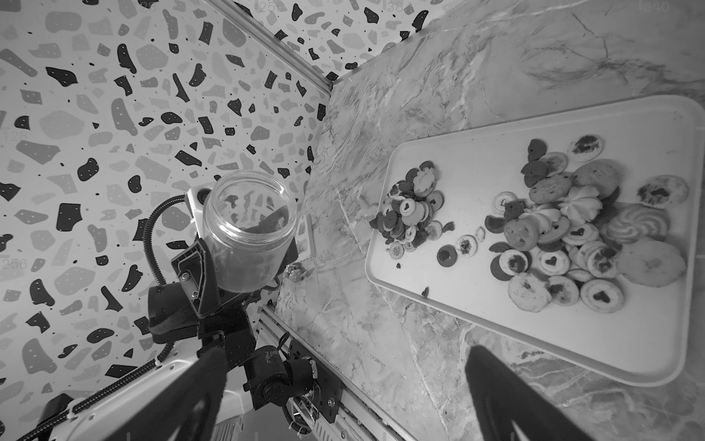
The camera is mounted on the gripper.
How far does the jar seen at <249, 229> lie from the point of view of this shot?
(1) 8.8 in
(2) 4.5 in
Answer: (1) 8.8 in
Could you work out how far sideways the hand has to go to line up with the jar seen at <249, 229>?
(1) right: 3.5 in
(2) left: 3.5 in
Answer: (2) left: 3.5 in
